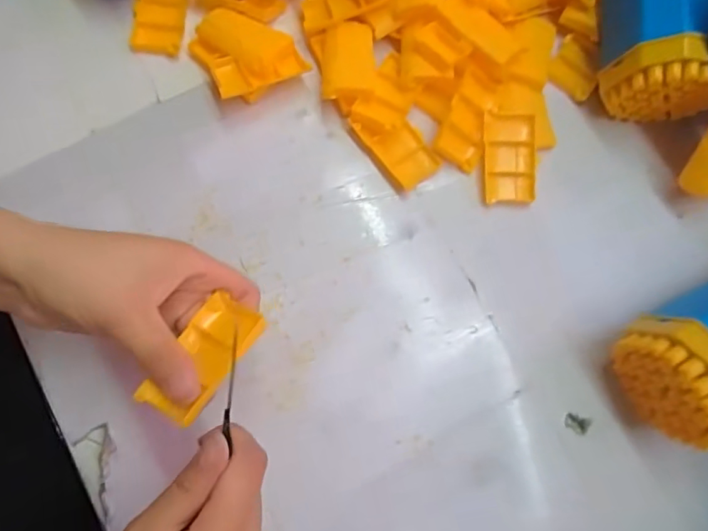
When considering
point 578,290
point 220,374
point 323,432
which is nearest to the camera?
point 220,374

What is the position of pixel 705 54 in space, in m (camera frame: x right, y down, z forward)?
(0.212, -0.127, 0.303)

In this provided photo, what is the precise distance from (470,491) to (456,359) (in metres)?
0.08

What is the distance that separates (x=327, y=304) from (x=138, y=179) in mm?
158

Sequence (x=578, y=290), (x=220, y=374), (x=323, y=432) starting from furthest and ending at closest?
(x=578, y=290)
(x=323, y=432)
(x=220, y=374)

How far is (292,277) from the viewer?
0.33 metres

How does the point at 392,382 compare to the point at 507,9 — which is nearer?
the point at 392,382

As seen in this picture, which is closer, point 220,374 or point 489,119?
point 220,374

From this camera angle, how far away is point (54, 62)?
36.4 centimetres

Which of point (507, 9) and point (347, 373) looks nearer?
point (347, 373)

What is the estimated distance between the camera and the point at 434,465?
1.003 ft

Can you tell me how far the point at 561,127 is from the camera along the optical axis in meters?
0.37

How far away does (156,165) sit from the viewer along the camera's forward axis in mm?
345

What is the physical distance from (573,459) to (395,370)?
121 mm

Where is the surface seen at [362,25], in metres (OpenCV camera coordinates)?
(0.006, -0.175, 0.361)

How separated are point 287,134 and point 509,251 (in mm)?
178

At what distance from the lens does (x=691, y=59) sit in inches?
11.96

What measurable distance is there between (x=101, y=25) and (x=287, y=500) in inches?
14.23

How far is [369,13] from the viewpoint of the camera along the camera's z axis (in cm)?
35.7

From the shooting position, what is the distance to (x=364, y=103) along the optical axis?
1.134 feet

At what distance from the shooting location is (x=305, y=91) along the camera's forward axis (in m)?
0.36

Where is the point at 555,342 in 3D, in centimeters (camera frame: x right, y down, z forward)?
(13.2, 5.1, 32.7)

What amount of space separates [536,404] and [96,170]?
0.34m
